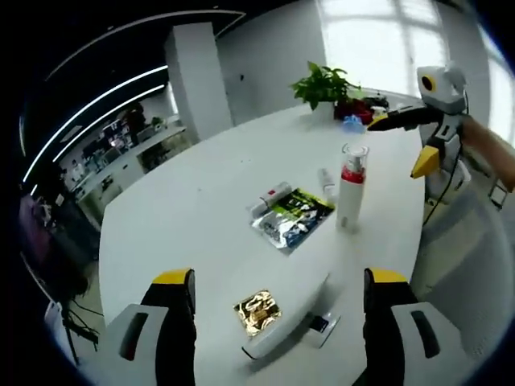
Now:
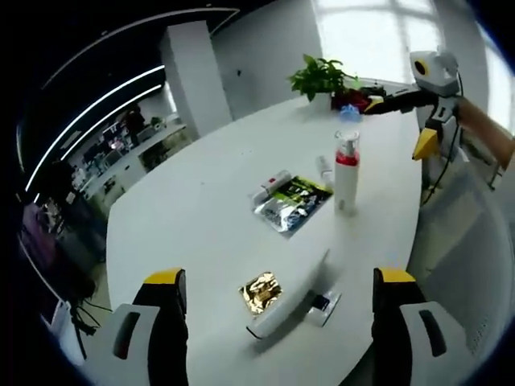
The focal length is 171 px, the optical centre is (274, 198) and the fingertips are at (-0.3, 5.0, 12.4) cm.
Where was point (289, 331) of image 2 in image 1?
[286, 351]
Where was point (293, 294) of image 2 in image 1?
[292, 316]
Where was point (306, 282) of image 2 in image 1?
[306, 304]
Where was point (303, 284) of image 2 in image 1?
[303, 306]
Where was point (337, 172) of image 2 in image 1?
[342, 189]
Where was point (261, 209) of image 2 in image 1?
[260, 222]
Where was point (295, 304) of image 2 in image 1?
[294, 326]
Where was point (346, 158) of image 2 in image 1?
[352, 174]
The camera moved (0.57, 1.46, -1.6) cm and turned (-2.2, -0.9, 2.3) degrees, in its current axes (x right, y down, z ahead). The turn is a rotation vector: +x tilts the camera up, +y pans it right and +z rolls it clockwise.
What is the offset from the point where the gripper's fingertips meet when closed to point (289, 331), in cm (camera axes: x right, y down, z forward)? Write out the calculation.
In image 1: (286, 351)
Lens distortion: too large to triangulate
Estimated depth: about 18.6 cm
Right of the camera: about 2.1 cm
Down from the camera: about 18.8 cm
Offset = (right, down, depth) - fingertips = (2.1, 18.8, 18.6) - (-0.3, 5.0, 12.4) = (2.4, 13.8, 6.2) cm
Between the fingers? no
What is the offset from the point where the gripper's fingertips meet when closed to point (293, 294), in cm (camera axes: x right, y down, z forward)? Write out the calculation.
In image 1: (292, 316)
Lens distortion: too large to triangulate
Estimated depth: about 19.6 cm
Right of the camera: about 2.5 cm
Down from the camera: about 12.6 cm
Offset = (right, down, depth) - fingertips = (2.5, 12.6, 19.6) - (-0.3, 5.0, 12.4) = (2.8, 7.6, 7.2) cm
Between the fingers? no
